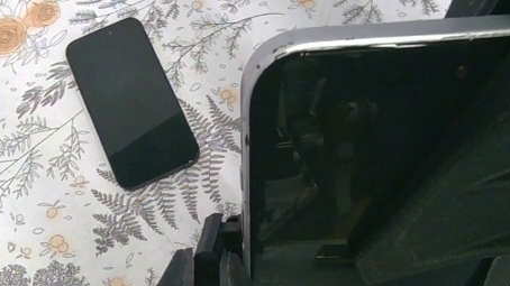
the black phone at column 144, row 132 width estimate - 71 millimetres.
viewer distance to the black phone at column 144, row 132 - 393 millimetres.
